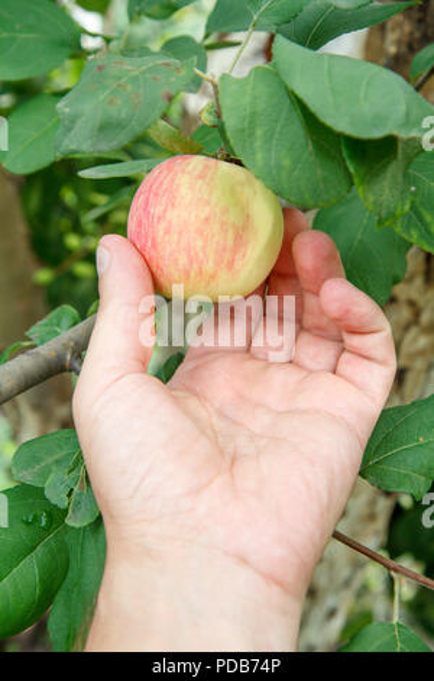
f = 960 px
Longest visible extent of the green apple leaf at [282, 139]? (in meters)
My estimate is 0.063 meters.
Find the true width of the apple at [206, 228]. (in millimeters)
I'd put it at 63 millimeters.
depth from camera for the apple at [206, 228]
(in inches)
Somewhere near 16.0 inches.
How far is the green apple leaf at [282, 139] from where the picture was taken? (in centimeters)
About 36.3 centimeters from the camera.
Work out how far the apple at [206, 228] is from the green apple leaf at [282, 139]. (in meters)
roughly 0.059 meters
